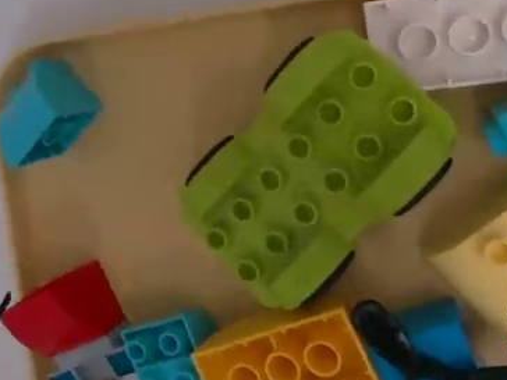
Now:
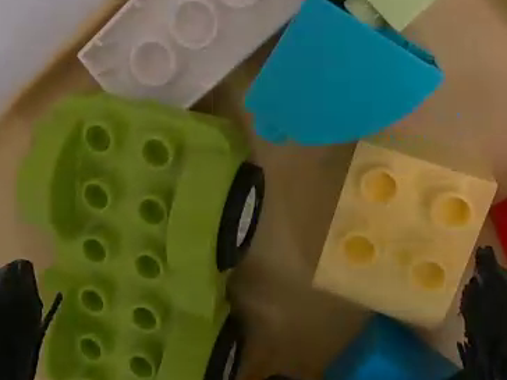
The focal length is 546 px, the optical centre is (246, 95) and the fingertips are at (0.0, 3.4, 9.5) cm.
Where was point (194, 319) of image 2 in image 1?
[335, 235]
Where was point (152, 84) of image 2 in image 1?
[405, 55]
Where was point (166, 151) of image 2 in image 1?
[411, 115]
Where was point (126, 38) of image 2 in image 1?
[406, 12]
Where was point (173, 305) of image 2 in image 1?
[324, 216]
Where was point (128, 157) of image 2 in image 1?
[376, 102]
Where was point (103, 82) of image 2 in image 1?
[370, 33]
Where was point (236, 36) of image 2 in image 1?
[496, 62]
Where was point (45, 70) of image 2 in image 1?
out of view
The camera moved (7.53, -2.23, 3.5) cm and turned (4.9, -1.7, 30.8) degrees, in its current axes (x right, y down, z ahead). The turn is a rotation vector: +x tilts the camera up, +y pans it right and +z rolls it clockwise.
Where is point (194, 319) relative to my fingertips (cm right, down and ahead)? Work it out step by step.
In image 1: (335, 235)
Lens distortion: small
Corrected for the turn = (335, 235) rotated by (-4.9, 1.7, -30.8) degrees = (427, 213)
Parallax in x = 427 - 194 = 233 px
Pixels from centre = 427 - 246 = 181 px
Depth = (focal length · move right - pixels from centre · move ahead) / parallax = (546 · 7.53 - 181 · 3.5) / 233 = (4111.38 - 633.5) / 233 = 3477.88 / 233 = 14.9 cm
Right of the camera = (x - centre x) · depth / focal length = (194 - 246) · 14.9 / 546 = -1.4 cm
Down from the camera = (y - centre y) · depth / focal length = (319 - 95) · 14.9 / 546 = 6.1 cm
Offset = (right, down, depth) - fingertips = (-1.4, 6.1, 14.9) - (0.0, 3.4, 9.5) = (-1.4, 2.7, 5.4) cm
Would closing now pinch that exact spot? no
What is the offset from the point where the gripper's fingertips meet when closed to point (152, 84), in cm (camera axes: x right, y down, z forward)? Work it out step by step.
In image 1: (405, 55)
Lens distortion: small
Corrected for the turn = (405, 55) rotated by (-4.9, 1.7, -30.8) degrees = (390, 20)
Parallax in x = 390 - 152 = 238 px
Pixels from centre = 390 - 246 = 144 px
Depth = (focal length · move right - pixels from centre · move ahead) / parallax = (546 · 7.53 - 144 · 3.5) / 238 = (4111.38 - 504) / 238 = 3607.38 / 238 = 15.2 cm
Right of the camera = (x - centre x) · depth / focal length = (152 - 246) · 15.2 / 546 = -2.6 cm
Down from the camera = (y - centre y) · depth / focal length = (84 - 95) · 15.2 / 546 = -0.3 cm
Offset = (right, down, depth) - fingertips = (-2.6, -0.3, 15.2) - (0.0, 3.4, 9.5) = (-2.6, -3.7, 5.7) cm
Would closing now pinch that exact spot? no
